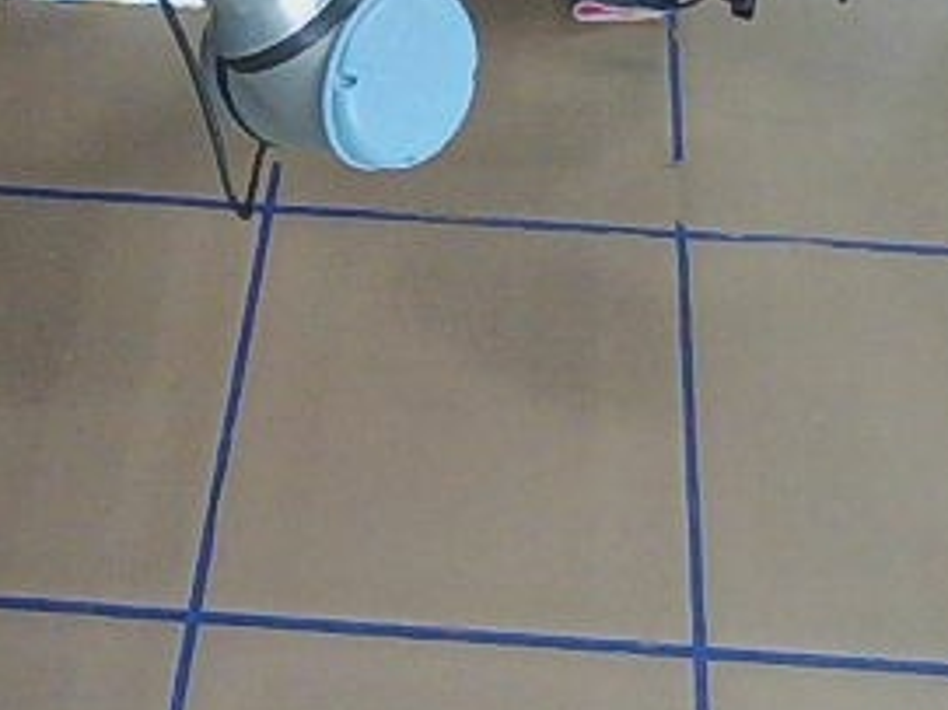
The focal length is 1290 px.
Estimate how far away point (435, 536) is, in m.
1.062
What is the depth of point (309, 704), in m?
0.983
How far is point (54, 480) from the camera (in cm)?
109.0
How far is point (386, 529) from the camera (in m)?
1.064
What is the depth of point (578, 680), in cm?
99.5
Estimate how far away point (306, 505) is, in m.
1.080
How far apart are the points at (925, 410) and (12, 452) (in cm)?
79.1
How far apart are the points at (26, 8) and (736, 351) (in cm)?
83.5
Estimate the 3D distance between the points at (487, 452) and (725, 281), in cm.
29.0
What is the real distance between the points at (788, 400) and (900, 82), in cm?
41.6
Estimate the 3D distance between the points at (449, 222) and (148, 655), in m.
0.482
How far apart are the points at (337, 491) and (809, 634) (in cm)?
39.6
